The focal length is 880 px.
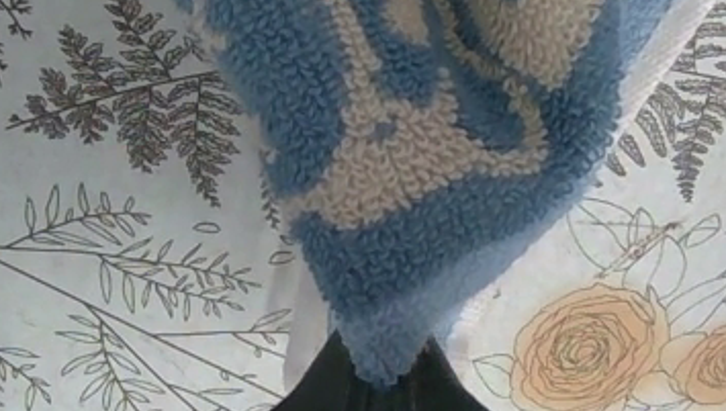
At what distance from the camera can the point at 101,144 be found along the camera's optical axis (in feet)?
0.546

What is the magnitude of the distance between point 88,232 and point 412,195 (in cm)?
9.2

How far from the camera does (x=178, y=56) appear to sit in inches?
6.33

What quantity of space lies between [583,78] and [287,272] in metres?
0.094

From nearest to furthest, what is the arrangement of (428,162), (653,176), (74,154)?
(428,162)
(74,154)
(653,176)

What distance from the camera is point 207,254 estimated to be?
18.1 cm

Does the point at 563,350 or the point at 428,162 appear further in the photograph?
the point at 563,350

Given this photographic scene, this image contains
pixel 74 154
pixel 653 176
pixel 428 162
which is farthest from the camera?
pixel 653 176

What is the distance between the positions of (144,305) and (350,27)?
0.101m

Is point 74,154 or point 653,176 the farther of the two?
point 653,176

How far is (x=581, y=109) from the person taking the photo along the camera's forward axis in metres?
0.110

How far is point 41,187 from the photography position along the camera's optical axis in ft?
0.552

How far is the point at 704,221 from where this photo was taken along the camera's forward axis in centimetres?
19.9

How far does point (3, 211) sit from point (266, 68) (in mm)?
88

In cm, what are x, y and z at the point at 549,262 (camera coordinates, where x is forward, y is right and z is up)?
(19.7, 4.2, -1.3)

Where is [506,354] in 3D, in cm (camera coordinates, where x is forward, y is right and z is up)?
(20.8, 3.4, -3.6)

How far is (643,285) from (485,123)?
0.375 ft

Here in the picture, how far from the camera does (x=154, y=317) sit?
186 millimetres

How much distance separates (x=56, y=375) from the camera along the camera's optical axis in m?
0.189

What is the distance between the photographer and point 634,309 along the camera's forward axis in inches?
8.19

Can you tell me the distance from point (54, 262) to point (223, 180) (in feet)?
0.124

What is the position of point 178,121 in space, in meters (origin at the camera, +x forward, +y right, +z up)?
(0.167, -0.034, 0.016)

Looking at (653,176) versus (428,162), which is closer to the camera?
(428,162)
